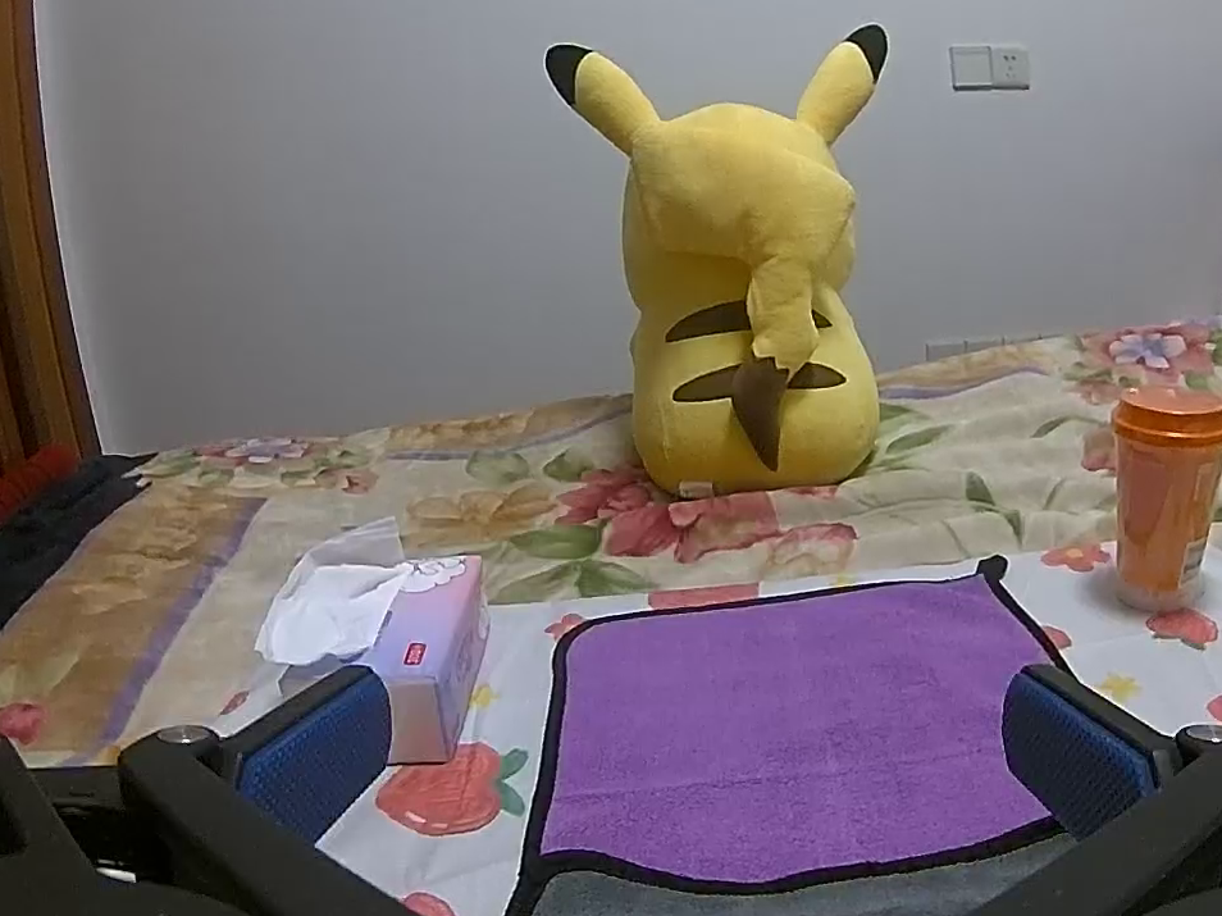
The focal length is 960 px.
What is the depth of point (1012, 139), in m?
1.81
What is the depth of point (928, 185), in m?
1.83
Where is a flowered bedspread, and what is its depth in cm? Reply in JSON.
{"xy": [997, 454], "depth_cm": 90.4}
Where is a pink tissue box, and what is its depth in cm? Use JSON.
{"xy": [427, 651], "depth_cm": 48.7}
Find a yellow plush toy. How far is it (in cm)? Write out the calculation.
Pixel: (755, 373)
Endpoints: (719, 103), (744, 488)
Size in the image = √((744 − 719)² + (488 − 103)²) = 386 px
Real size ≈ 35.7 cm
Distance from the camera = focal length × real size / size in the image = 960 × 35.7 / 386 = 88.8 cm
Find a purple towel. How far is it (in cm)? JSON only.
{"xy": [783, 738], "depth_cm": 47.9}
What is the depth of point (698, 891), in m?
0.36
